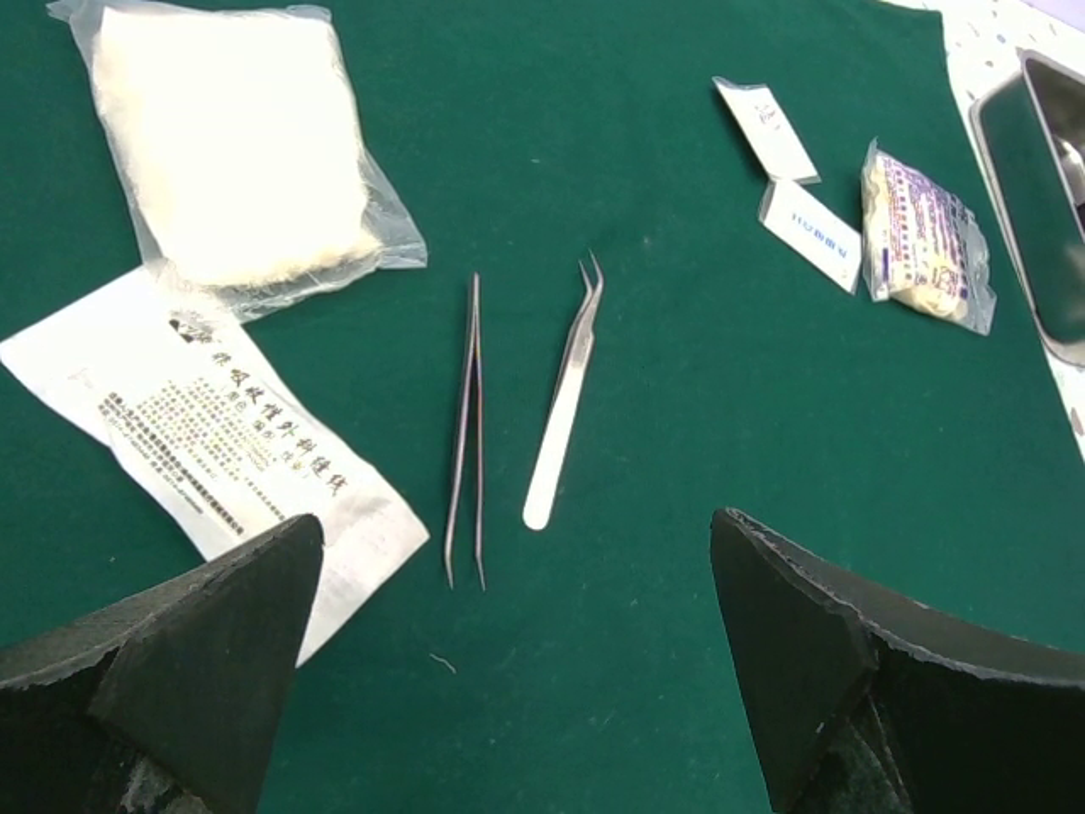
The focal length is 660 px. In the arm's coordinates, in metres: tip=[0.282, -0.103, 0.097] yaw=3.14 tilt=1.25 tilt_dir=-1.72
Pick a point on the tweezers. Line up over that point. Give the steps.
Tweezers: pixel (582, 334)
Spot straight below the gripper: (427, 571)
Error right in the image ≈ 0.058 m
Error up in the image ≈ 0.099 m
Image right, in the arm's axes = (cos(yaw), sin(yaw)) = (cos(3.14), sin(3.14)) = (-1.000, 0.002)
Image up, in the arm's axes = (-sin(yaw), cos(yaw)) = (-0.002, -1.000)
Move = error right × image right + error up × image up = 0.058 × (-1.000, 0.002) + 0.099 × (-0.002, -1.000) = (-0.058, -0.099) m
Target = tip + move = (0.282, -0.103) + (-0.058, -0.099) = (0.224, -0.202) m
Length of the move = √((-0.058)² + (-0.099)²) = 0.115 m
Lined up before the move (within 0.02 m)? 0.115 ≥ 0.02, so no
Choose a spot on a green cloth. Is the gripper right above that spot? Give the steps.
Green cloth: pixel (539, 131)
Spot straight below the gripper: (427, 571)
Error right in the image ≈ 0.039 m
Error up in the image ≈ 0.203 m
Image right, in the arm's axes = (cos(yaw), sin(yaw)) = (cos(3.14), sin(3.14)) = (-1.000, 0.002)
Image up, in the arm's axes = (-sin(yaw), cos(yaw)) = (-0.002, -1.000)
Move = error right × image right + error up × image up = 0.039 × (-1.000, 0.002) + 0.203 × (-0.002, -1.000) = (-0.039, -0.203) m
Target = tip + move = (0.282, -0.103) + (-0.039, -0.203) = (0.243, -0.306) m
Length of the move = √((-0.039)² + (-0.203)²) = 0.207 m
Lined up (within 0.02 m)? 0.207 ≥ 0.02, so no
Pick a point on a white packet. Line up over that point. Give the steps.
White packet: pixel (258, 194)
Spot straight below the gripper: (427, 571)
Error right in the image ≈ -0.070 m
Error up in the image ≈ 0.118 m
Image right, in the arm's axes = (cos(yaw), sin(yaw)) = (cos(3.14), sin(3.14)) = (-1.000, 0.002)
Image up, in the arm's axes = (-sin(yaw), cos(yaw)) = (-0.002, -1.000)
Move = error right × image right + error up × image up = -0.070 × (-1.000, 0.002) + 0.118 × (-0.002, -1.000) = (0.070, -0.118) m
Target = tip + move = (0.282, -0.103) + (0.070, -0.118) = (0.352, -0.221) m
Length of the move = √(0.070² + (-0.118)²) = 0.137 m
Lined up before the move (within 0.02 m)? 0.137 ≥ 0.02, so no
